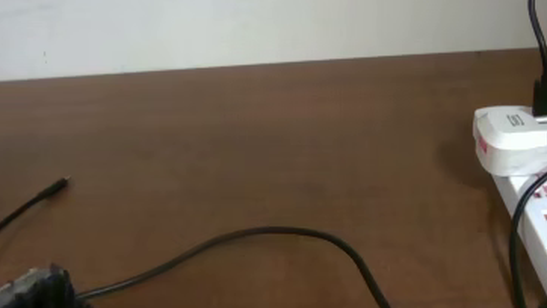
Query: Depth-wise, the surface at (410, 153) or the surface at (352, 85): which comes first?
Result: The surface at (410, 153).
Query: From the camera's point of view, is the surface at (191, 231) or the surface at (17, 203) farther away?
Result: The surface at (17, 203).
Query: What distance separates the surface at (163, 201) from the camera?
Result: 41.5 cm.
